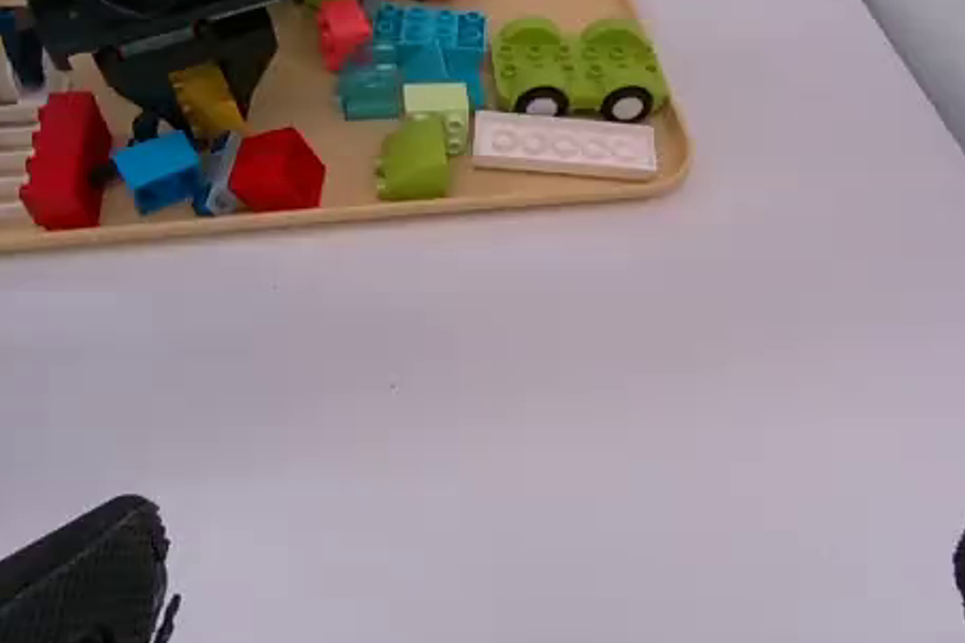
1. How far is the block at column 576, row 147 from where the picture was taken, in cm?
Roughly 43.8 cm.
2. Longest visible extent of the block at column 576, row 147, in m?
Roughly 0.094 m.
